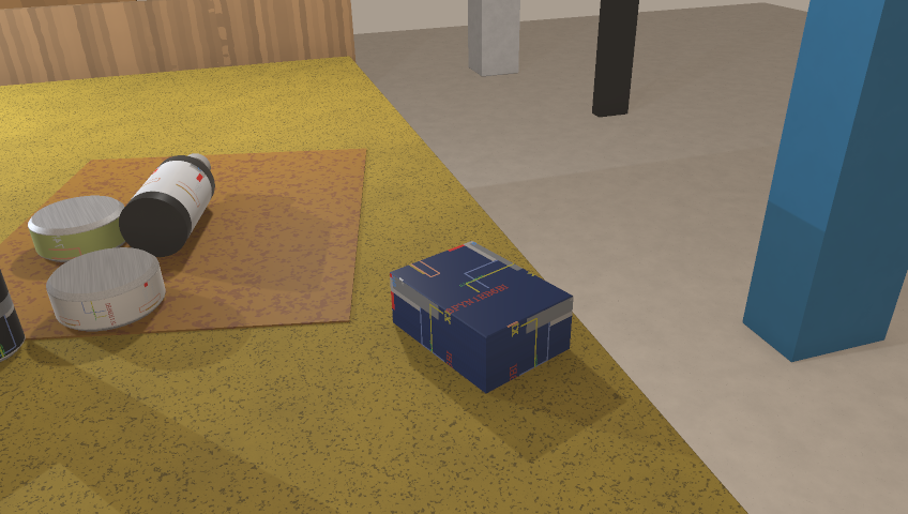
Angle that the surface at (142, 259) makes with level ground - 1°
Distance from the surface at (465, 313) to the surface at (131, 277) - 27.7 centimeters
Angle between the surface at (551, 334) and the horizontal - 90°
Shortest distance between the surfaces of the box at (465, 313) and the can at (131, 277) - 19.8 centimeters
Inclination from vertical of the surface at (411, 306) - 0°
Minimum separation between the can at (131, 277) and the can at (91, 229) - 5.4 centimeters
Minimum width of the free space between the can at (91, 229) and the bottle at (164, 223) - 1.0 centimeters
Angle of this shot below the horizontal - 28°
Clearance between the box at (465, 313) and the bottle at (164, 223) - 23.1 centimeters
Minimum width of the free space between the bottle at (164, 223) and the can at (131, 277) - 4.2 centimeters
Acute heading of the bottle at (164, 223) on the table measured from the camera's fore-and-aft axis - 3°
